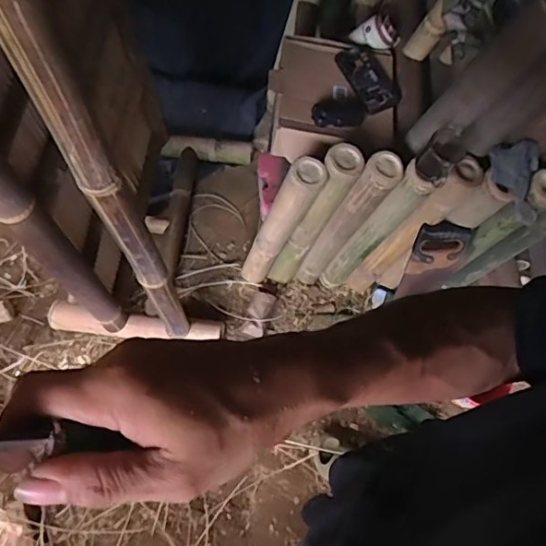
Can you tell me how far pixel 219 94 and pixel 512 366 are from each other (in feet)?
5.169

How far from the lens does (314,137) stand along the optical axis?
107.2 centimetres

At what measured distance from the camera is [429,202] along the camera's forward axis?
1.051 metres

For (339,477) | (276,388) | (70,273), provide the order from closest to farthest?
(276,388) < (339,477) < (70,273)

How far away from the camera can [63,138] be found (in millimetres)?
670

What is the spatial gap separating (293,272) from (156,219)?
0.451 metres

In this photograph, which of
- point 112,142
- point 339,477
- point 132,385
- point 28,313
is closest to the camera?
point 132,385

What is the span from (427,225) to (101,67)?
0.831 m

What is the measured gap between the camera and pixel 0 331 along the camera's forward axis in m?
1.479

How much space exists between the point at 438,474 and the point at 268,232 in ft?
2.932

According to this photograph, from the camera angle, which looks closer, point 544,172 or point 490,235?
point 544,172

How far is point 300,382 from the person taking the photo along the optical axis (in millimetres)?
242

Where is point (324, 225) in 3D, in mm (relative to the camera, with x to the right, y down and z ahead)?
(120, -110, 1200)

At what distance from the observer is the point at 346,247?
128.9 cm

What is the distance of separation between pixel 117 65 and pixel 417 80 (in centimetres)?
70.8

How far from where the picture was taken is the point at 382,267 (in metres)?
1.384

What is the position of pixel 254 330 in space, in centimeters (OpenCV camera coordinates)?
(-5.2, 16.2, 143.1)

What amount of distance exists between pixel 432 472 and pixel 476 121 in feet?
2.479

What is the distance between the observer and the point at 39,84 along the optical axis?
58.5 cm

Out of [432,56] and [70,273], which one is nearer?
[70,273]

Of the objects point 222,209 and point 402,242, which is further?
point 222,209

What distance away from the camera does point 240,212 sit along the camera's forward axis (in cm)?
163.5

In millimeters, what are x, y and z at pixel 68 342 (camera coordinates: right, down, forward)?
(-578, 199, 1484)
